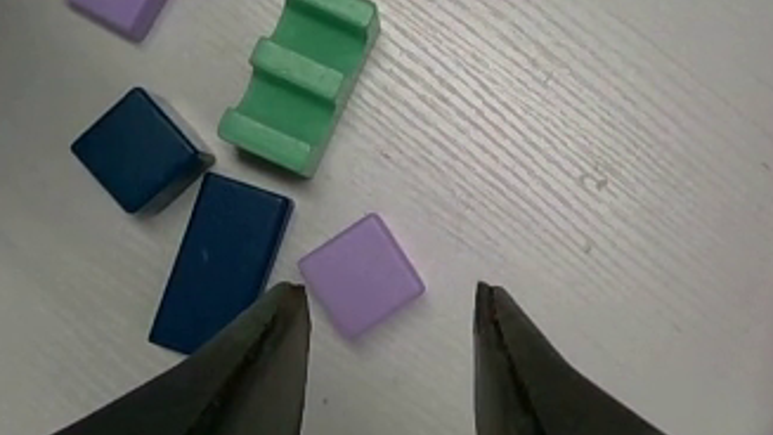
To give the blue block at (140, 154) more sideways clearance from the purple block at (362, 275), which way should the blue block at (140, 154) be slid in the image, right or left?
Left.

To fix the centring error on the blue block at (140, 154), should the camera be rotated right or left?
Left.

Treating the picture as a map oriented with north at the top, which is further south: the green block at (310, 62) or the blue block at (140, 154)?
The blue block.

